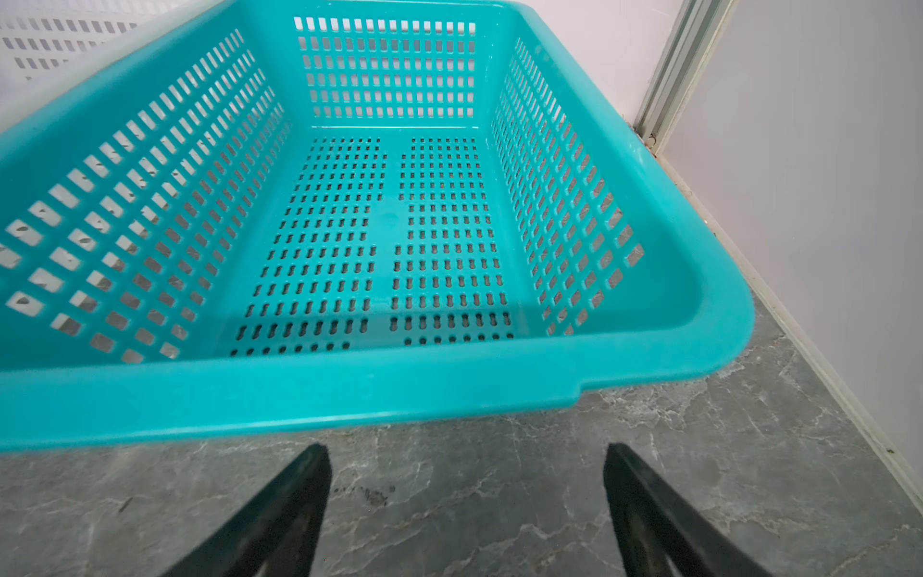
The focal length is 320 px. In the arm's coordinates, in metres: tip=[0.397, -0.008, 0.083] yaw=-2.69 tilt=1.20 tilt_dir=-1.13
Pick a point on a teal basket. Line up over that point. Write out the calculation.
Teal basket: pixel (341, 213)
Spot straight below the gripper: (463, 462)
Error right in the picture ≈ -0.099 m
Error up in the picture ≈ 0.190 m
Picture right, in the arm's axes = (cos(yaw), sin(yaw)) = (cos(-2.69), sin(-2.69)) = (-0.900, -0.436)
Picture up, in the arm's axes = (-sin(yaw), cos(yaw)) = (0.436, -0.900)
Move = error right * picture right + error up * picture up = -0.099 * (-0.900, -0.436) + 0.190 * (0.436, -0.900) = (0.172, -0.128) m
New position = tip + move = (0.397, -0.008) + (0.172, -0.128) = (0.569, -0.136) m
Length of the move = sqrt(0.172^2 + (-0.128)^2) = 0.214 m
Already lined up (within 0.02 m)? 0.214 >= 0.02, so no
